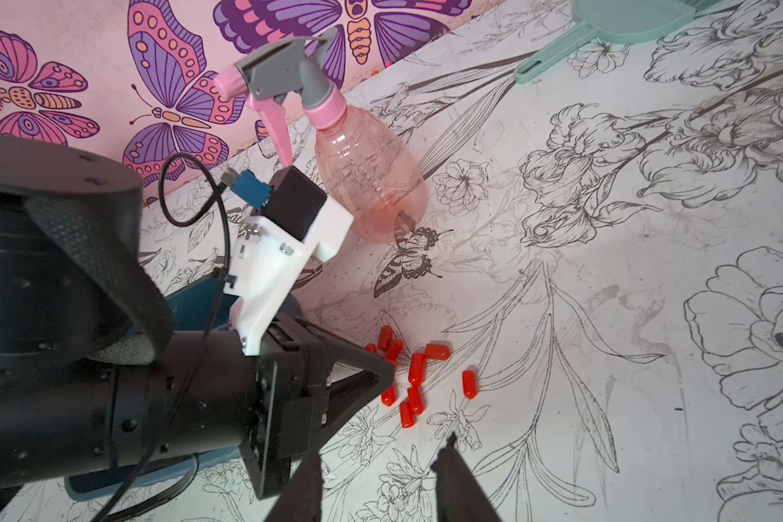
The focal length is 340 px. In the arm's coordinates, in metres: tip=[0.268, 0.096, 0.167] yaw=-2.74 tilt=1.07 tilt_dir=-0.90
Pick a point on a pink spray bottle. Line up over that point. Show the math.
Pink spray bottle: pixel (371, 182)
Spot straight below the gripper: (490, 486)
Error right in the image ≈ -0.048 m
Error up in the image ≈ 0.201 m
Image right, in the arm's axes = (cos(yaw), sin(yaw)) = (cos(-2.74), sin(-2.74)) = (-0.920, -0.391)
Image up, in the arm's axes = (-sin(yaw), cos(yaw)) = (0.391, -0.920)
Move = error right · image right + error up · image up = -0.048 · (-0.920, -0.391) + 0.201 · (0.391, -0.920) = (0.123, -0.166) m
Target = tip + move = (0.268, 0.096) + (0.123, -0.166) = (0.391, -0.070) m
Distance to move = √(0.123² + (-0.166)²) = 0.207 m
Lined up to begin with (within 0.02 m)? 0.207 ≥ 0.02, so no
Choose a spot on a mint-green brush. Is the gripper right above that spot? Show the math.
Mint-green brush: pixel (636, 9)
Spot straight below the gripper: (490, 486)
Error right in the image ≈ 0.196 m
Error up in the image ≈ 0.358 m
Image right, in the arm's axes = (cos(yaw), sin(yaw)) = (cos(-2.74), sin(-2.74)) = (-0.920, -0.391)
Image up, in the arm's axes = (-sin(yaw), cos(yaw)) = (0.391, -0.920)
Move = error right · image right + error up · image up = 0.196 · (-0.920, -0.391) + 0.358 · (0.391, -0.920) = (-0.040, -0.406) m
Target = tip + move = (0.268, 0.096) + (-0.040, -0.406) = (0.228, -0.310) m
Distance to move = √((-0.040)² + (-0.406)²) = 0.408 m
Lined up (within 0.02 m)? 0.408 ≥ 0.02, so no
